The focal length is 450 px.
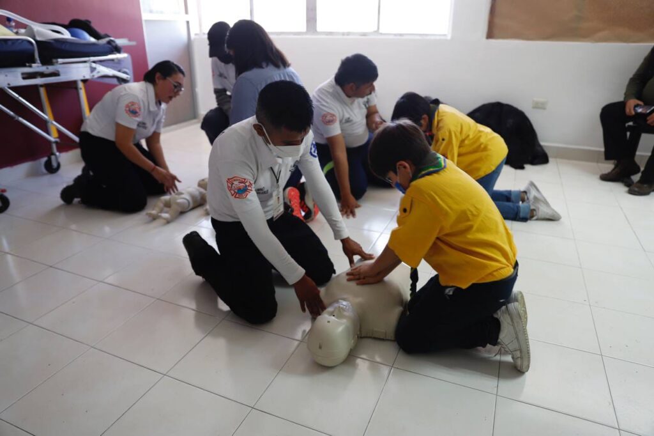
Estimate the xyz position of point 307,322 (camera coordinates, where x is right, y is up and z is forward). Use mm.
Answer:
(-74, -399, 1718)

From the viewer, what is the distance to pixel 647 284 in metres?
1.96

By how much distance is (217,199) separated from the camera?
5.70 ft

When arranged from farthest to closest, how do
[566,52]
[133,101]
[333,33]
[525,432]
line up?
[333,33] > [566,52] > [133,101] > [525,432]

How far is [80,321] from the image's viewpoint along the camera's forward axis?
172 centimetres

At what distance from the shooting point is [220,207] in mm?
1747

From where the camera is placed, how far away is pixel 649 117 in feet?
10.0

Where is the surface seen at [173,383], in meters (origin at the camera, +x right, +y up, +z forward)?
(-0.49, -0.52, 1.43)

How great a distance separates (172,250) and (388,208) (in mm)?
1314

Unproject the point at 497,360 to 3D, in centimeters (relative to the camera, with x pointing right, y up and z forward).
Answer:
(57, -48, 151)

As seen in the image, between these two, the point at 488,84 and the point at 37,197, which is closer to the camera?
the point at 37,197

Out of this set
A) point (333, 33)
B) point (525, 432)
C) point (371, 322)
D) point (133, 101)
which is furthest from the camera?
point (333, 33)

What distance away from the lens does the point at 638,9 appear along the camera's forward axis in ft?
11.0

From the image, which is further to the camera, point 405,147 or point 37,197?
point 37,197

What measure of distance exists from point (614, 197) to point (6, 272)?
11.5ft

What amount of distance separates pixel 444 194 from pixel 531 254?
117 centimetres

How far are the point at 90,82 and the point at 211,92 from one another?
5.02 feet

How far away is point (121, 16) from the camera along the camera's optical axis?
387 centimetres

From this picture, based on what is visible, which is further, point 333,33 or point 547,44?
point 333,33

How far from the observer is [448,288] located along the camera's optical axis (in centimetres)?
142

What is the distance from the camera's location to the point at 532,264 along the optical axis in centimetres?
212

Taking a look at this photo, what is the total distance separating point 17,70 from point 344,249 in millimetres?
2226

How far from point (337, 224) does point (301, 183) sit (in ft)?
3.23
